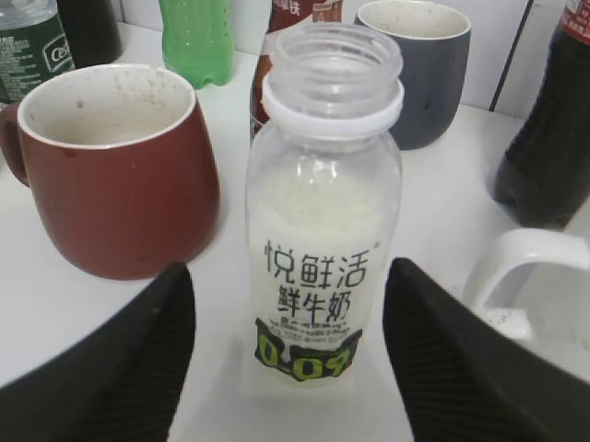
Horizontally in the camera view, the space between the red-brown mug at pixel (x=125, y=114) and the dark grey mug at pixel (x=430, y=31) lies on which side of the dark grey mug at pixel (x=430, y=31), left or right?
Left.
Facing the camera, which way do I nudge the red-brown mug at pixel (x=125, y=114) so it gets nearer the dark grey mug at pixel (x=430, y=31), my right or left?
Left.
